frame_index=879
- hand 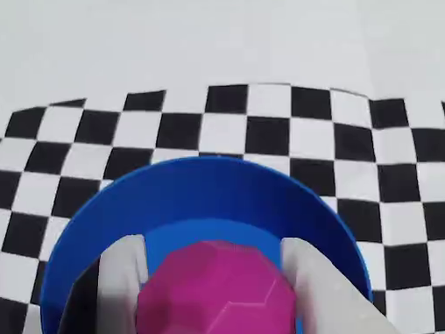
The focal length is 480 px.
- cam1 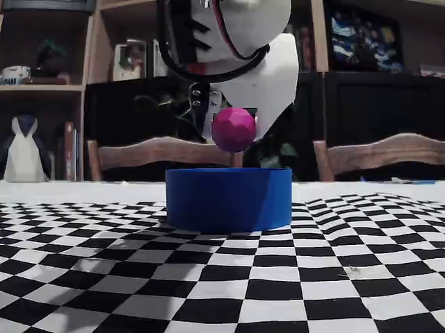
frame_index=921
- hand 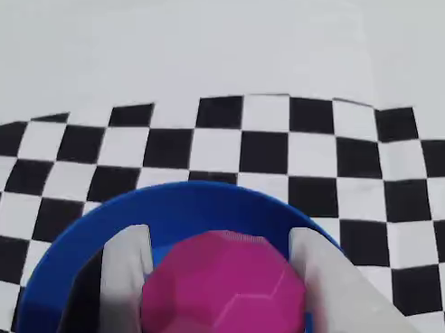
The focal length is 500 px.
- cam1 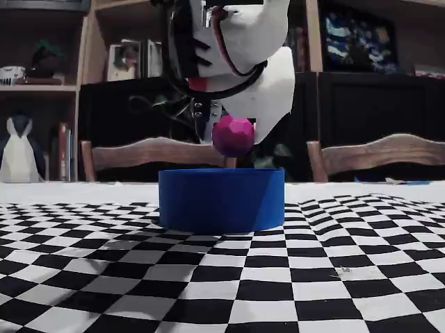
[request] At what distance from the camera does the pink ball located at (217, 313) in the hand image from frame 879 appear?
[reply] about 8.1 centimetres
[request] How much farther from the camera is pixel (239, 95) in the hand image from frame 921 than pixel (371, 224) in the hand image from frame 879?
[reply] 3.3 centimetres
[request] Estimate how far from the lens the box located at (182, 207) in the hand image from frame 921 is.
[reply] about 16.2 centimetres
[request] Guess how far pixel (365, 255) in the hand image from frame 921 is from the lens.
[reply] about 17.7 centimetres
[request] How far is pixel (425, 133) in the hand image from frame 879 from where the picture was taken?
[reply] about 21.2 centimetres
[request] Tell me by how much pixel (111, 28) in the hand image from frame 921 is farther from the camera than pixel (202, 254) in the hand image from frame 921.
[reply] about 16.4 centimetres
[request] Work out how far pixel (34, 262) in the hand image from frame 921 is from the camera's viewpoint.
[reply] about 17.8 centimetres
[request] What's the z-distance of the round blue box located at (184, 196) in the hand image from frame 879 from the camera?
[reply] about 18.0 centimetres
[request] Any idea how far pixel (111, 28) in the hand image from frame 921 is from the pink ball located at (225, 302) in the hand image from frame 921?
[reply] about 21.0 centimetres
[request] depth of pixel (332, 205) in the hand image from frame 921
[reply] about 19.0 centimetres
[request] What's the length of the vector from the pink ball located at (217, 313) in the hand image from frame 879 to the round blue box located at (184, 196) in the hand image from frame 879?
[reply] about 10.1 centimetres
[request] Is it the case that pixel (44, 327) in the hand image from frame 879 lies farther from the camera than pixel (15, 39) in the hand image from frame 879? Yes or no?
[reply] no
